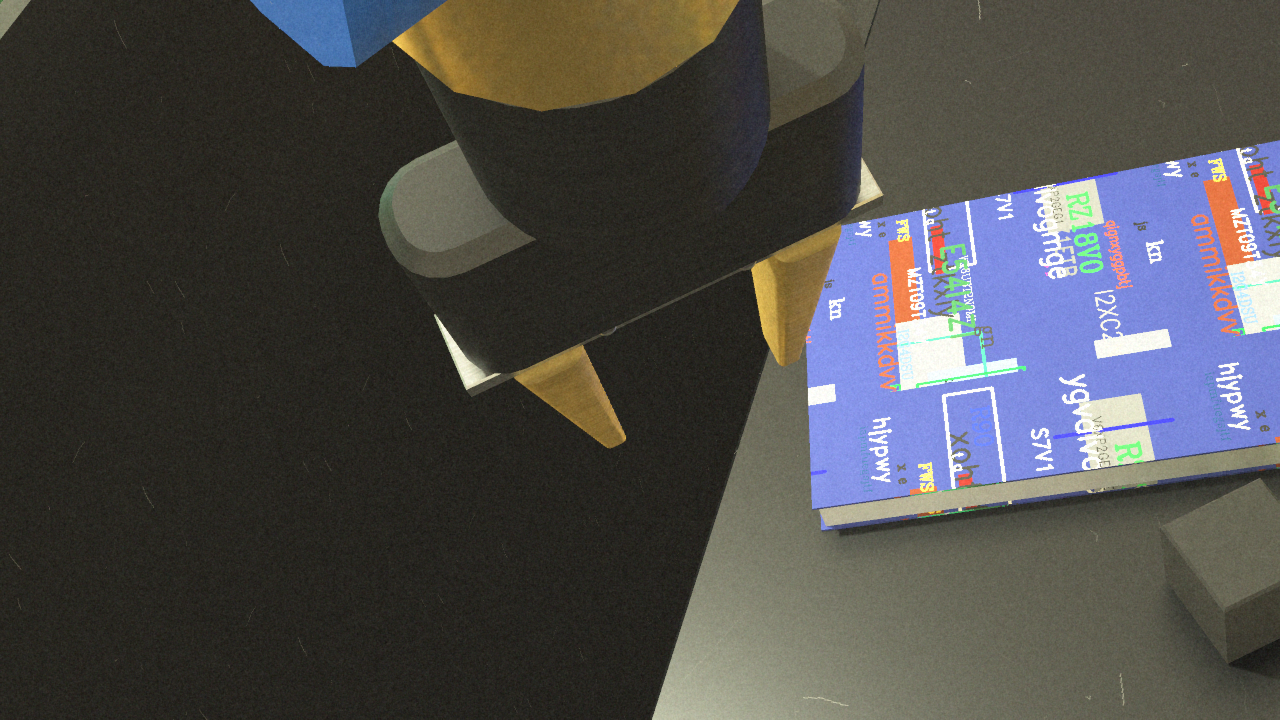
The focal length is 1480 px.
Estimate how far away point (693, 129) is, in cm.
22.7
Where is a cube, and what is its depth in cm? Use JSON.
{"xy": [1229, 568], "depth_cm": 48.5}
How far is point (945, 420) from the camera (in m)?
0.58
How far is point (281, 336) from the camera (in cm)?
89.9
